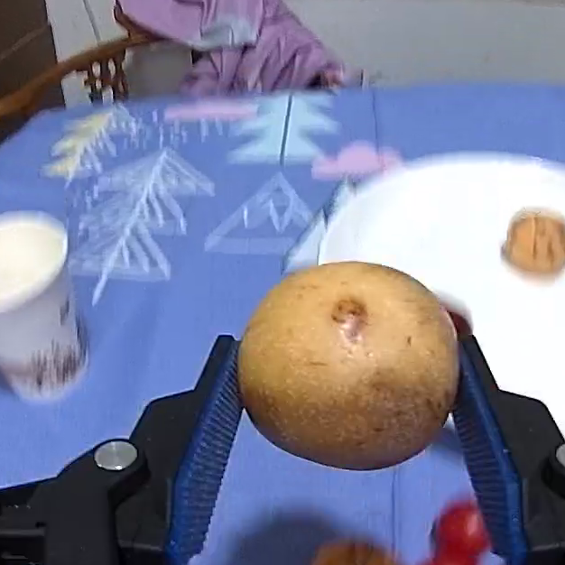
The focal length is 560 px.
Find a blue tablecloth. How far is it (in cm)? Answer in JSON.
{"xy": [191, 252], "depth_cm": 38.0}
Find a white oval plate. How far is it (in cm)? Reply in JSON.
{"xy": [444, 234], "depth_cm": 38.6}
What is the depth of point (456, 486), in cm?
23.6
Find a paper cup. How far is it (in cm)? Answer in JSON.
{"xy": [15, 306], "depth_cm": 22.2}
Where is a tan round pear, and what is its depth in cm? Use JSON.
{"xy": [349, 365], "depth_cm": 9.4}
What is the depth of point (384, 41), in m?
1.369
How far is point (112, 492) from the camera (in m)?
0.068
